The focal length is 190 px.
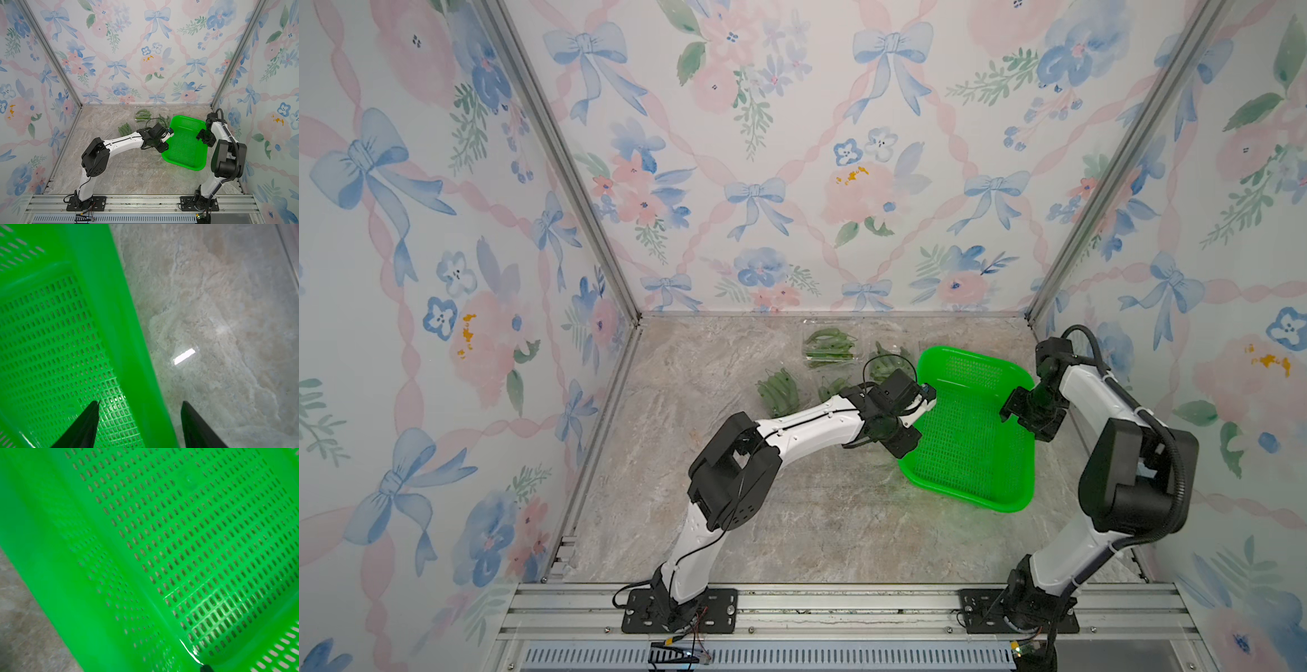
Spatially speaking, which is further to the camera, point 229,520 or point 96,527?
point 229,520

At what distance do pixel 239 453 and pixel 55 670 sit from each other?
0.25 metres

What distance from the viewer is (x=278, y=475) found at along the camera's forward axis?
0.644 ft

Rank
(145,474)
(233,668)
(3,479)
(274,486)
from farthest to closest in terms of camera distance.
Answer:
(274,486) → (145,474) → (233,668) → (3,479)

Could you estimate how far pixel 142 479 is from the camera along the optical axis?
6.85 inches

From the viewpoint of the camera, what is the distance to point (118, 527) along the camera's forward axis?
16.5 centimetres

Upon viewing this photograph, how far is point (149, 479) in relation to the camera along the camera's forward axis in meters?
0.17

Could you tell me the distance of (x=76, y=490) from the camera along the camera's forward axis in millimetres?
161

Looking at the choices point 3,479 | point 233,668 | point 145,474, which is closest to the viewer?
point 3,479

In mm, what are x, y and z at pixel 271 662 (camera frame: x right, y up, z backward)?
(93, -73, -141)

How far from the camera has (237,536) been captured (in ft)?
0.60

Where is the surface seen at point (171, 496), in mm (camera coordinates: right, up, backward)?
(20, 54, -176)

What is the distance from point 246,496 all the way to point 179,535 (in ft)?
0.27

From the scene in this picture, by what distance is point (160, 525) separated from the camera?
17.2 centimetres

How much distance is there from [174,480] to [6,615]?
176 millimetres

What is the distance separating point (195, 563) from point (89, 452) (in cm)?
12.9

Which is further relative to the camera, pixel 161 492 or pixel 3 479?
pixel 161 492

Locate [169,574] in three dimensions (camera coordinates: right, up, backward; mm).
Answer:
(18, -12, -167)

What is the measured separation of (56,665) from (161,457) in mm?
189

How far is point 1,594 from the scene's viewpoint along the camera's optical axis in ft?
0.52

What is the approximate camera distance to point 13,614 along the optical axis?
159 mm

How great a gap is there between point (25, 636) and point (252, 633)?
0.19 metres
